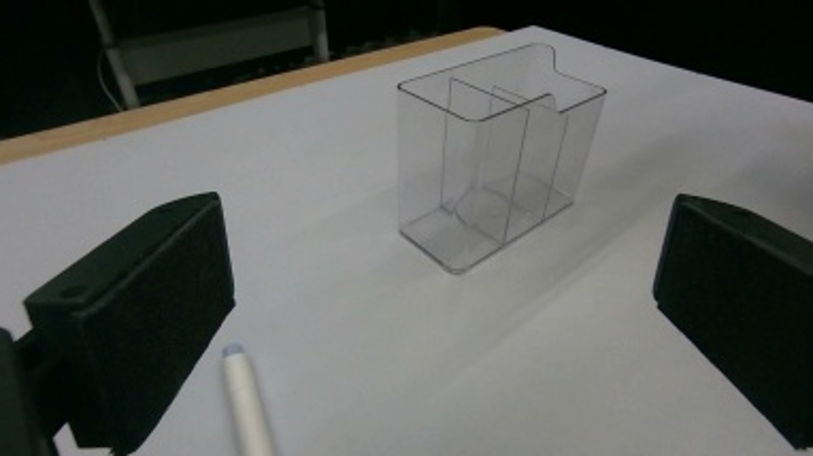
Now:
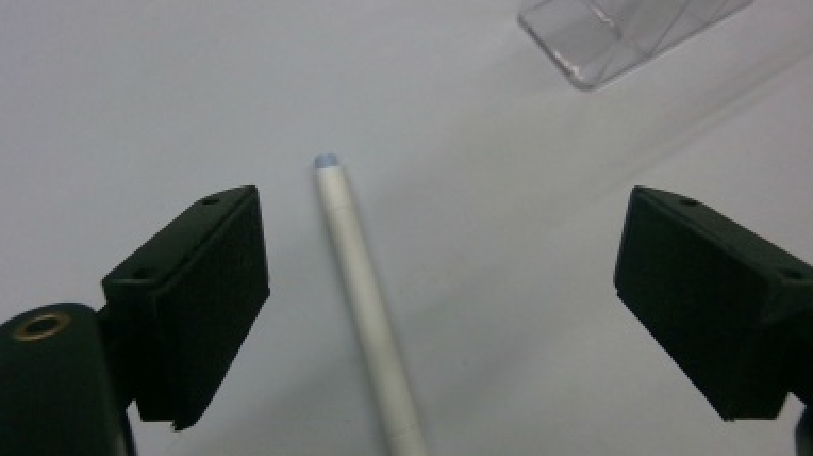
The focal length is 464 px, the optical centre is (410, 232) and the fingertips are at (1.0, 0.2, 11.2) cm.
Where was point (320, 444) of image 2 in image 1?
out of view
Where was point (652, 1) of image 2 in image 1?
[499, 209]
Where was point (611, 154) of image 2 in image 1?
[486, 319]
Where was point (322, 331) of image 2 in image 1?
out of view
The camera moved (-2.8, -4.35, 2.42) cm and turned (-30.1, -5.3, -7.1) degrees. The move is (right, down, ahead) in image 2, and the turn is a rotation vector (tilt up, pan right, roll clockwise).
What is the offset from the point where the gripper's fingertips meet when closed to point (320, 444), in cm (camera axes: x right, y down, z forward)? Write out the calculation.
In image 1: out of view, so can't triangulate
Depth ≈ 17.7 cm
Right of the camera = (x - centre x) * depth / focal length = (320 - 410) * 17.7 / 464 = -3.4 cm
Down from the camera = (y - centre y) * depth / focal length = (444 - 232) * 17.7 / 464 = 8.1 cm
From the fingertips = (right, down, depth) - fingertips = (-3.4, 8.1, 17.7) - (1.0, 0.2, 11.2) = (-4.4, 7.9, 6.5) cm
Would the fingertips close on that exact spot? no
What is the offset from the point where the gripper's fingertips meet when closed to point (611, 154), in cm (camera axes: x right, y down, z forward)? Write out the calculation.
In image 1: (486, 319)
Lens distortion: small
With the camera's turn undone = (486, 319) rotated by (30.1, 5.3, 7.1) degrees = (539, 80)
Disparity in y = 80 - 154 = -74 px
Pixels from centre = 80 - 232 = -152 px
Depth = (focal length * move down - pixels from centre * move ahead) / disparity = (464 * (-4.35) - (-152) * 2.42) / (-74) = (-2018.4 - (-367.84)) / (-74) = -1650.56 / (-74) = 22.3 cm
Right of the camera = (x - centre x) * depth / focal length = (611 - 410) * 22.3 / 464 = 9.7 cm
Down from the camera = (y - centre y) * depth / focal length = (154 - 232) * 22.3 / 464 = -3.7 cm
From the fingertips = (right, down, depth) - fingertips = (9.7, -3.7, 22.3) - (1.0, 0.2, 11.2) = (8.7, -3.9, 11.1) cm
Would the fingertips close on that exact spot? no
